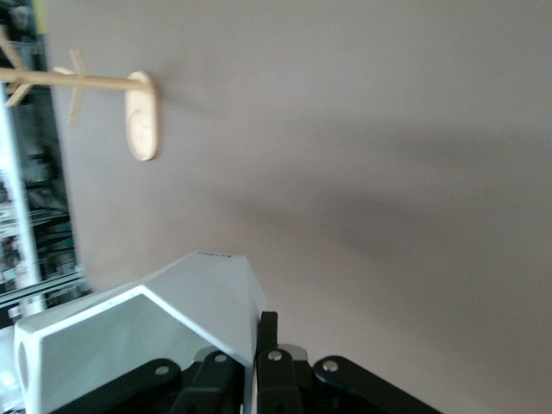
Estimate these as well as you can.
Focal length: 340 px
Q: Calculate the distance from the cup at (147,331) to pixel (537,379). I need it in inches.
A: 17.0 inches
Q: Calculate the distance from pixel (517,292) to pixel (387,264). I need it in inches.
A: 6.0 inches
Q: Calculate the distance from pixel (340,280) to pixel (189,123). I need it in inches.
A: 18.5 inches
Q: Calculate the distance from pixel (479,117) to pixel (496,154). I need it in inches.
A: 1.8 inches
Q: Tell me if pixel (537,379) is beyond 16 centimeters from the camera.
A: yes
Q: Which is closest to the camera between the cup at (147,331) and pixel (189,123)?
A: the cup at (147,331)
